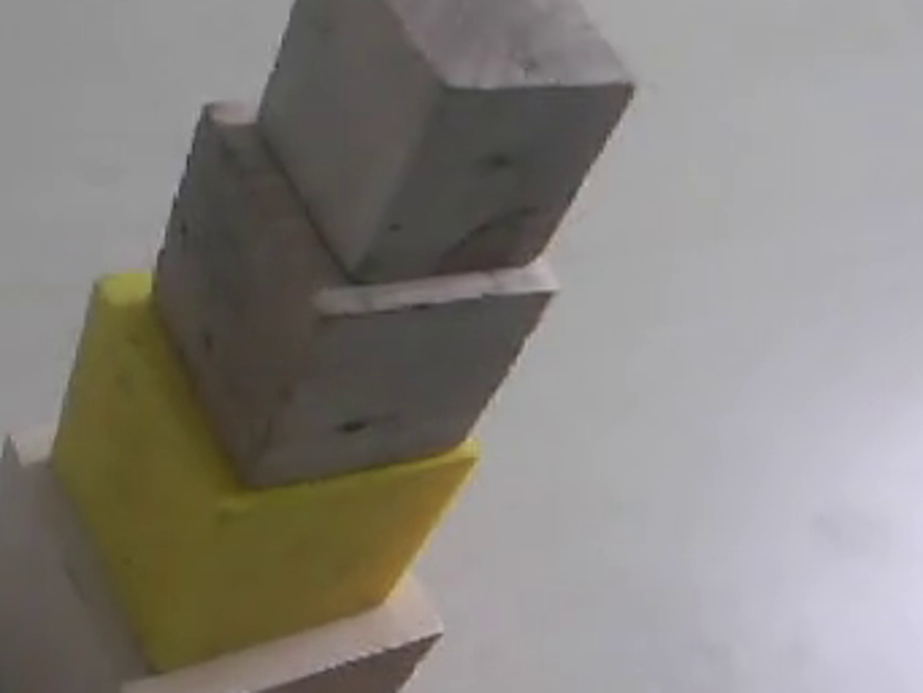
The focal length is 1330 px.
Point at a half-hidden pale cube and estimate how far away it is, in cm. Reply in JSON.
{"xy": [447, 96], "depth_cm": 19.1}
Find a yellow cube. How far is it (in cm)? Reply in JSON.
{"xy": [217, 564], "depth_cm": 25.6}
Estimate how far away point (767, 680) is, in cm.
46.8
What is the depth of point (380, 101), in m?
0.201
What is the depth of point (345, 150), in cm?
21.0
